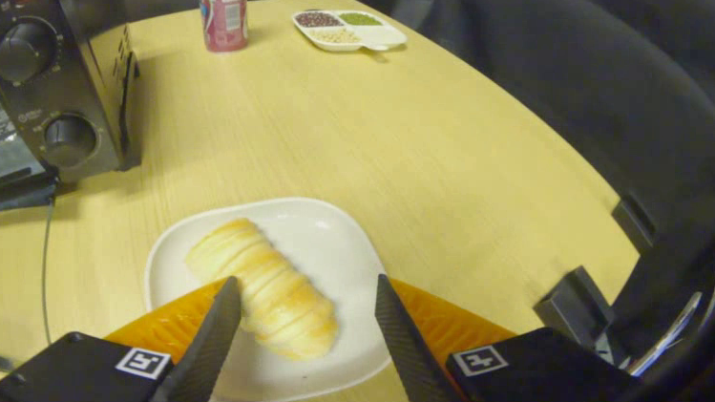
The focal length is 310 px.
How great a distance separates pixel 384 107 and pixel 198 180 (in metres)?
0.197

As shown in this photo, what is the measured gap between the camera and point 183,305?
0.111 m

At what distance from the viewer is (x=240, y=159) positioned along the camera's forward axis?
244 millimetres

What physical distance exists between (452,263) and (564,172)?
18.5cm

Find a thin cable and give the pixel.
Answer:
[44, 285]

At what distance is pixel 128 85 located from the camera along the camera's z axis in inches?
8.72

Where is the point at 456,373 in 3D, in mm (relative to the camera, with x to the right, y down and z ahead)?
(29, 56, 71)

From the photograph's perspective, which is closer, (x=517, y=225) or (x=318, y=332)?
(x=318, y=332)

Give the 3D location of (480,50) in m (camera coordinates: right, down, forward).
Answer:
(0.318, -0.405, 0.641)

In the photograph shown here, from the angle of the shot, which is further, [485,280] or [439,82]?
[439,82]

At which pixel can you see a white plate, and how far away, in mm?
(328, 240), 203 mm

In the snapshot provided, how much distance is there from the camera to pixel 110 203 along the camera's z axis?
0.194 meters

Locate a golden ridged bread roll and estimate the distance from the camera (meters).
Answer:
[262, 285], 0.157 meters

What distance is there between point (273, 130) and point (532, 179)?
0.822ft

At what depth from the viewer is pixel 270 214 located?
0.205 meters

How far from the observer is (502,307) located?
19.4 centimetres

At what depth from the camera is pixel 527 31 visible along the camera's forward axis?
0.515 metres

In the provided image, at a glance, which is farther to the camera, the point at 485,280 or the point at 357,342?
the point at 485,280

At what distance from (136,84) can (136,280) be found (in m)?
0.295

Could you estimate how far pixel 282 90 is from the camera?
0.306 meters
